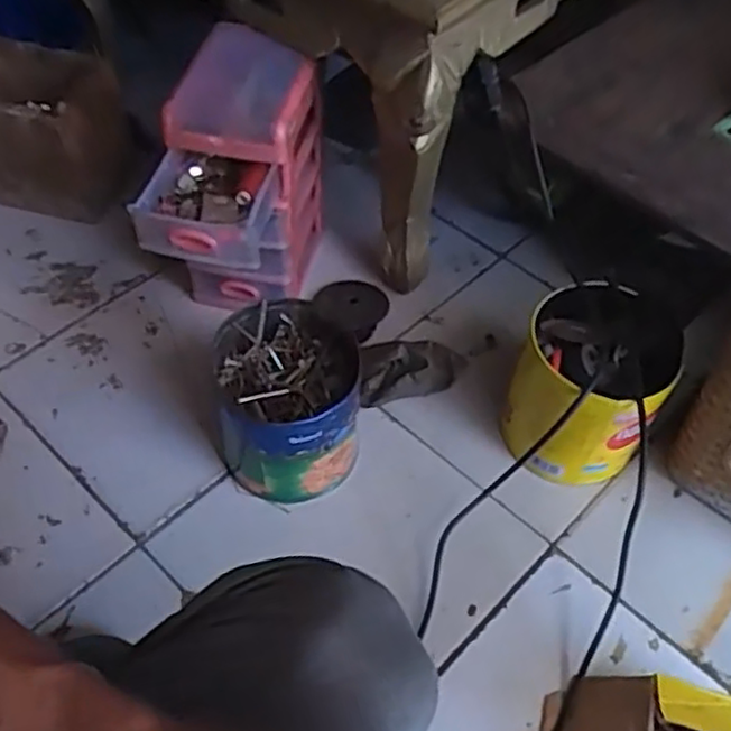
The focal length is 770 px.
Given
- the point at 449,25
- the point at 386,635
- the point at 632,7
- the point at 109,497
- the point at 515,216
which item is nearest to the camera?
the point at 386,635

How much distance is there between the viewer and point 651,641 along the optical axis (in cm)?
71.4

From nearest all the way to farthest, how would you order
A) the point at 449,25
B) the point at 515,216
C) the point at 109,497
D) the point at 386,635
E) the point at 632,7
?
the point at 386,635 < the point at 449,25 < the point at 109,497 < the point at 632,7 < the point at 515,216

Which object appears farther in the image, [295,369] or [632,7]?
[632,7]

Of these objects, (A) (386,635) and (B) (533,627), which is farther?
(B) (533,627)

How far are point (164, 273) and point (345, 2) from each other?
1.332ft

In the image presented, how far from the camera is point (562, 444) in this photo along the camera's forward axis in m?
0.754

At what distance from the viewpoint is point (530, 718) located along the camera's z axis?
673 millimetres

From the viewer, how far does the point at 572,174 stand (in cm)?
83.4

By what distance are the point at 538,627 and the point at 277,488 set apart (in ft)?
0.942

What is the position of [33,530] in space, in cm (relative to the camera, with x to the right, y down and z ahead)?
(-33.5, 16.7, 75.5)

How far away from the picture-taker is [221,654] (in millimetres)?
381

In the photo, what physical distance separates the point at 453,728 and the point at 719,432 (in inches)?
14.63

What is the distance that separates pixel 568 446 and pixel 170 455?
1.356 feet

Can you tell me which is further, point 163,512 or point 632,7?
point 632,7

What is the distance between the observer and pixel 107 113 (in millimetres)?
1040

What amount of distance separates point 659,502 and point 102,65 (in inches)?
32.23

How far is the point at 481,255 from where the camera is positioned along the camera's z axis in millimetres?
1028

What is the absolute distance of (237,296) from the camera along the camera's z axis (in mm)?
927

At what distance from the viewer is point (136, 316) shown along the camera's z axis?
941mm

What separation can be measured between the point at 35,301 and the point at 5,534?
1.022 ft

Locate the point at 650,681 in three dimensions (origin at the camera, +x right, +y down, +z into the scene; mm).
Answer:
(244, 270, 649)

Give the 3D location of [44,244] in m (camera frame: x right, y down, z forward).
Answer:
(-0.413, -0.154, 0.981)
